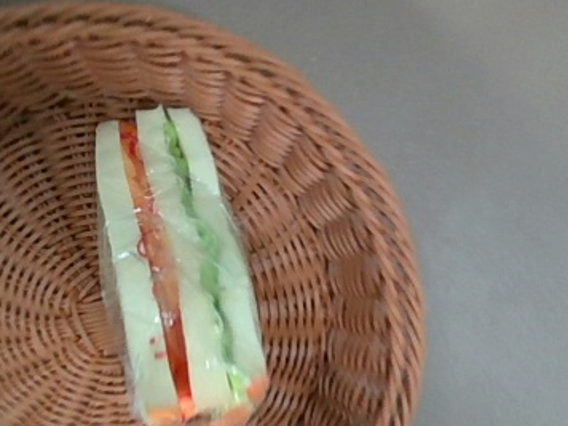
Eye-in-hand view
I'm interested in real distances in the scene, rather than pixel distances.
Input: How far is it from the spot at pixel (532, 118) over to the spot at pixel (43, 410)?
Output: That's roughly 0.292 meters.
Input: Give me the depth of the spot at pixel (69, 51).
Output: Maybe 0.261 meters.
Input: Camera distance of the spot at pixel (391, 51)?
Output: Roughly 0.311 meters.
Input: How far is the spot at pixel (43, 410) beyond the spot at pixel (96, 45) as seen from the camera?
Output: It's 0.053 meters farther away.
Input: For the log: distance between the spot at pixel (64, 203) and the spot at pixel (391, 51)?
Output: About 0.176 meters, straight-line.
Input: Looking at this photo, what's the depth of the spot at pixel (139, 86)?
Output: Roughly 0.283 meters from the viewpoint.
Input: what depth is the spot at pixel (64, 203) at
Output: About 0.295 meters from the camera.
